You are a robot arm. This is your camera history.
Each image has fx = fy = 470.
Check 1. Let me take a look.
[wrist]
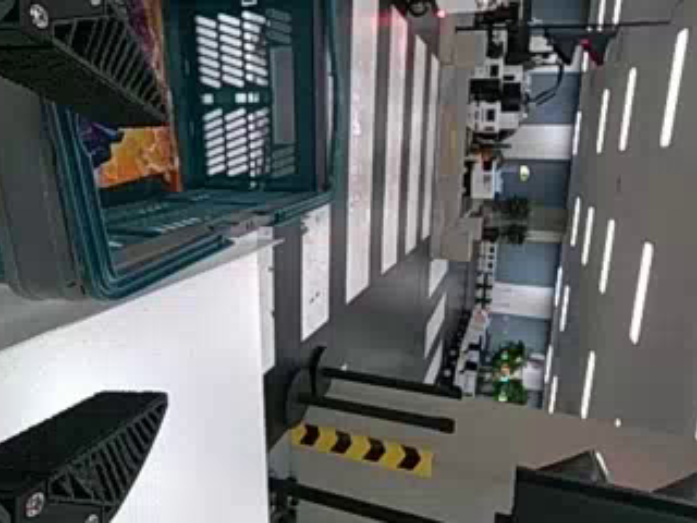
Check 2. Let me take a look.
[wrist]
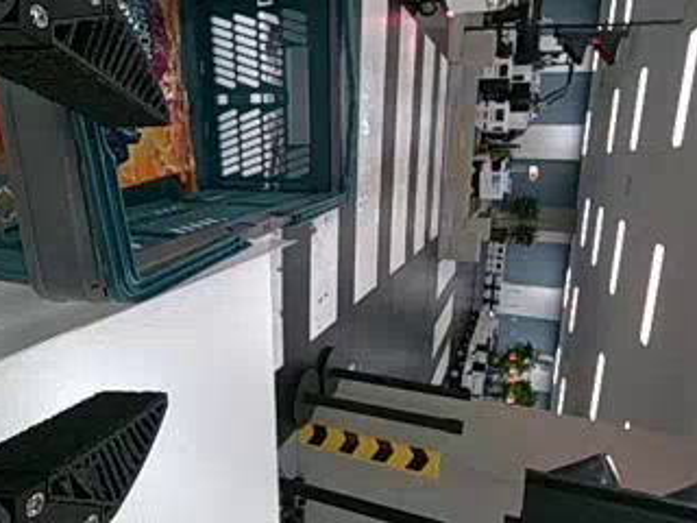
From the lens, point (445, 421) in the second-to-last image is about 7.8 feet away.
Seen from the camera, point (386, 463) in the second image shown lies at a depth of 8.2 feet.
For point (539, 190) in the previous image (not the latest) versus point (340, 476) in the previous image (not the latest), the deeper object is point (539, 190) in the previous image (not the latest).
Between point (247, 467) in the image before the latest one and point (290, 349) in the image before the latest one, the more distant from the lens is point (290, 349) in the image before the latest one.
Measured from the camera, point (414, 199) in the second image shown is 16.1 feet away.
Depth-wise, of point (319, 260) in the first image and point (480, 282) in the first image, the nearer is point (319, 260) in the first image.
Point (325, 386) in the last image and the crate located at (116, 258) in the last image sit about 9.3 feet from each other.
